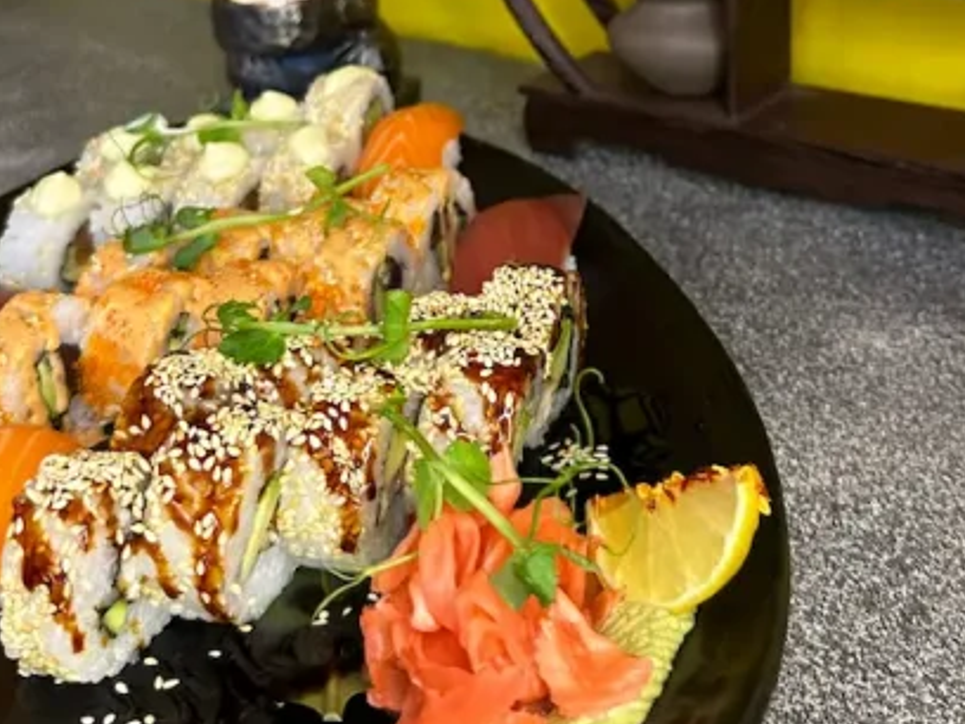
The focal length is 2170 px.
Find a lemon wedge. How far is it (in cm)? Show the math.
Position in the image: (677, 535)
Opposite edges: (597, 566), (767, 500)
Span in the image = sqrt((767 - 597)**2 + (566 - 500)**2) = 182 px
True span ~ 4.2 cm
Depth = focal length * true span / span in the image = 2170 * 4.2 / 182 = 50.1 cm
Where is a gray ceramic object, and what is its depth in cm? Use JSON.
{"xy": [670, 10], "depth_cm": 73.8}
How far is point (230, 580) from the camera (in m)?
0.506
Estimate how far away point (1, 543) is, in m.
0.510
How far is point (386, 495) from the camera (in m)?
0.525
